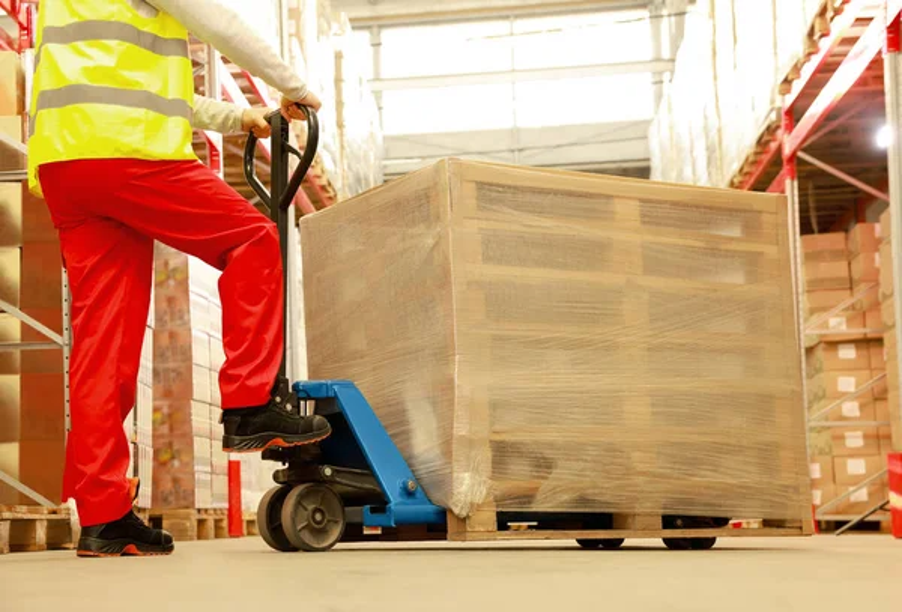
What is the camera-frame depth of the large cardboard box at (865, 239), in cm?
910.9
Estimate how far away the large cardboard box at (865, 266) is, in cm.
913.3
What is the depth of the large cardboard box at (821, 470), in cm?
906.2
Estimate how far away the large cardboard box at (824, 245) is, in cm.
942.2
